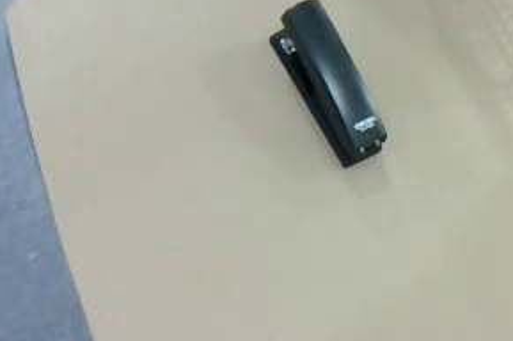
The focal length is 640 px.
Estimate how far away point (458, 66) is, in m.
0.515
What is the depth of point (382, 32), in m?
0.510
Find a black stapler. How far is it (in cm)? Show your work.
Location: (307, 43)
Endpoints: (287, 9), (371, 156)
Size in pixels = √((371 − 287)² + (156 − 9)²) = 169 px
Real size ≈ 11.9 cm
Distance from the camera = focal length × real size / size in pixels = 640 × 11.9 / 169 = 45.1 cm
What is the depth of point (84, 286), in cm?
41.0
